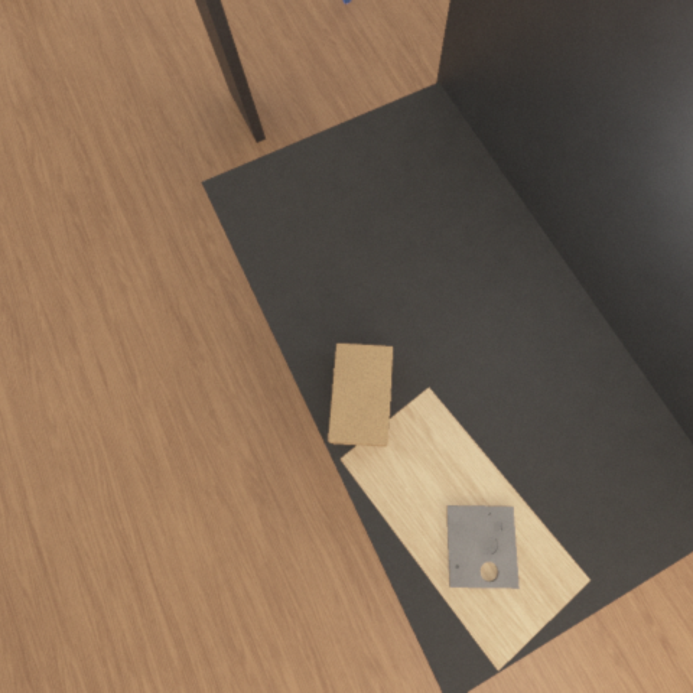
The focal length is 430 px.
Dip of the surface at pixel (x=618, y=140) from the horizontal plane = 90°
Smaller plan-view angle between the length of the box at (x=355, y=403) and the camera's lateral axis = 85°
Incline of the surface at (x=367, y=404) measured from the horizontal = 0°
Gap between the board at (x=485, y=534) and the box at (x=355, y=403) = 7 in
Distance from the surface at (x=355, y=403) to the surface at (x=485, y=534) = 15 in
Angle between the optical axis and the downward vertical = 16°
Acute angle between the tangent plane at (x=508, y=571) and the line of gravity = 90°
